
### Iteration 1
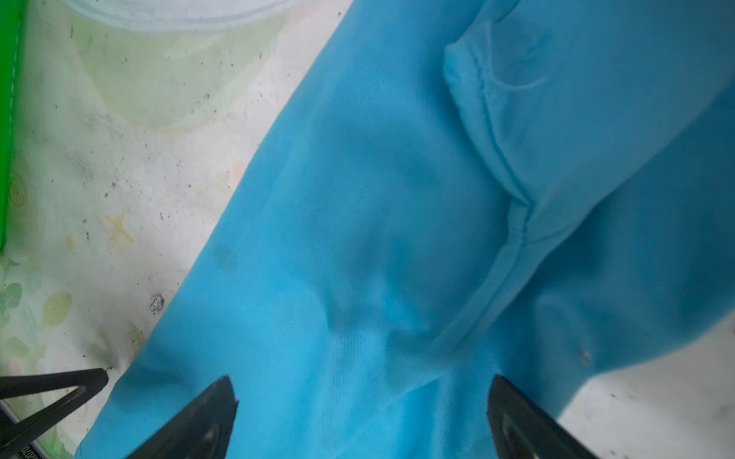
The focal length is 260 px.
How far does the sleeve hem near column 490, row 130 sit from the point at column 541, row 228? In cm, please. 4.1 centimeters.
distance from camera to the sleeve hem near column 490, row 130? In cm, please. 10.2 centimeters.
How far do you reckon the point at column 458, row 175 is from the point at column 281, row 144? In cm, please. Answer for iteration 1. 9.0 centimeters.
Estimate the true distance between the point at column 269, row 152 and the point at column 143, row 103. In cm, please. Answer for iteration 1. 10.4 centimeters.

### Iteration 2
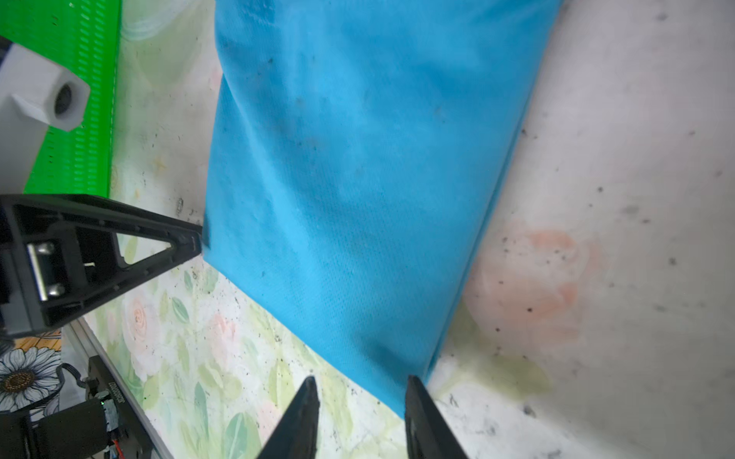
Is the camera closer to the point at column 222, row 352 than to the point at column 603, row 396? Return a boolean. False
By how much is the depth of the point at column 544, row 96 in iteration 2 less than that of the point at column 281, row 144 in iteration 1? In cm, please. 3.5 centimeters.

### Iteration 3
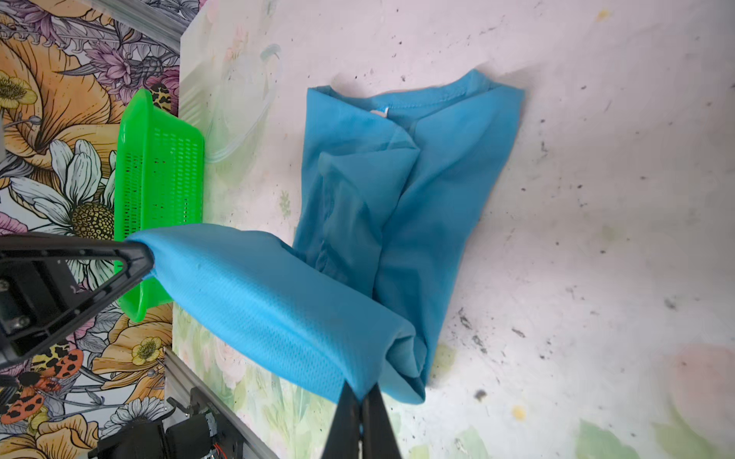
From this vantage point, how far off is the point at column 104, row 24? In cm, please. 55.9 centimeters.
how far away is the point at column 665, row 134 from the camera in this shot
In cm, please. 13.4 centimeters.
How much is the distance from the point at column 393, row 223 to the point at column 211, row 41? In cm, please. 54.5 centimeters.
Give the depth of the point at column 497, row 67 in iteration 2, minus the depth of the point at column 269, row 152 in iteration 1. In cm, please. -3.9 centimeters.

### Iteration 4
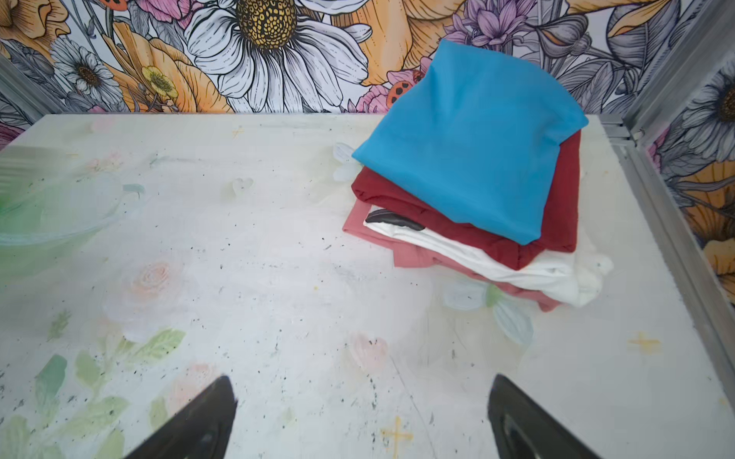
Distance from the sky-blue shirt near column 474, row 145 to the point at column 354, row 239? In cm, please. 16.0 centimeters.
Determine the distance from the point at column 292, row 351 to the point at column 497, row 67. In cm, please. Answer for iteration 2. 17.8 centimeters.
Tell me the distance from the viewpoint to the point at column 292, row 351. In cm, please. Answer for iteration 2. 16.8 centimeters.

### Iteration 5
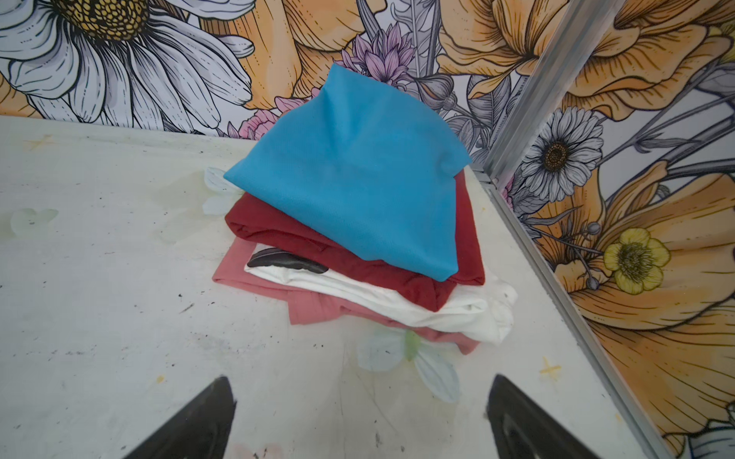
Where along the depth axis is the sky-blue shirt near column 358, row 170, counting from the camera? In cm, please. 22.0 centimeters.
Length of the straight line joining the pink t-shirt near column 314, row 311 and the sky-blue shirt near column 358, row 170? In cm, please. 11.7 centimeters.
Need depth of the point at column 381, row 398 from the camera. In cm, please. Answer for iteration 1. 12.6 centimeters.
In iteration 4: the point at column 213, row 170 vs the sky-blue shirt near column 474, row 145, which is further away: The point at column 213, row 170.
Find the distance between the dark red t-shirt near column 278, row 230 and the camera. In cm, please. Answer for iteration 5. 21.6 centimeters.
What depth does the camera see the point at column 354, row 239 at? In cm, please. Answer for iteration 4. 31.8 centimeters.
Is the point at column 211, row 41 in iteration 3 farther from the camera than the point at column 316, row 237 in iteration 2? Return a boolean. True
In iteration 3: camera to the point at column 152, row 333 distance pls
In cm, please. 61.2 centimeters.
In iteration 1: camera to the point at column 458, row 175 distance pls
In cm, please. 11.1 centimeters.
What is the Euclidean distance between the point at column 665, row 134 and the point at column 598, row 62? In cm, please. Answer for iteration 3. 5.0 centimeters.
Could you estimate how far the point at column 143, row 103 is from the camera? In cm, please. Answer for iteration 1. 16.8 centimeters.
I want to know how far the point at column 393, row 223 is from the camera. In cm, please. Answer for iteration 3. 21.0 centimeters.
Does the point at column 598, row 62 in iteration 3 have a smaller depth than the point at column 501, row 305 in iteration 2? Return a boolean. False
